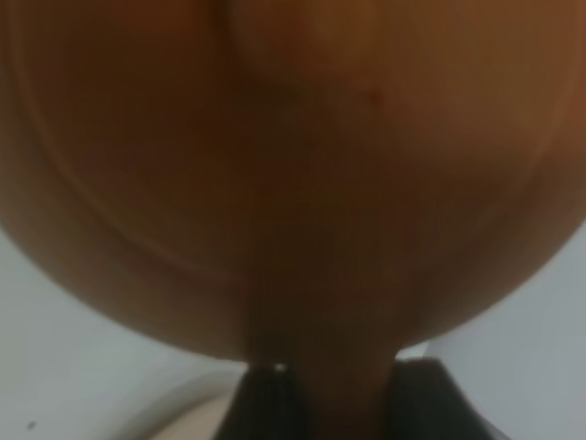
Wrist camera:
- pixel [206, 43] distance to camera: 11cm
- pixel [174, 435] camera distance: 35cm
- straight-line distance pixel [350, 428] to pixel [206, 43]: 4cm
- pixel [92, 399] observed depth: 31cm
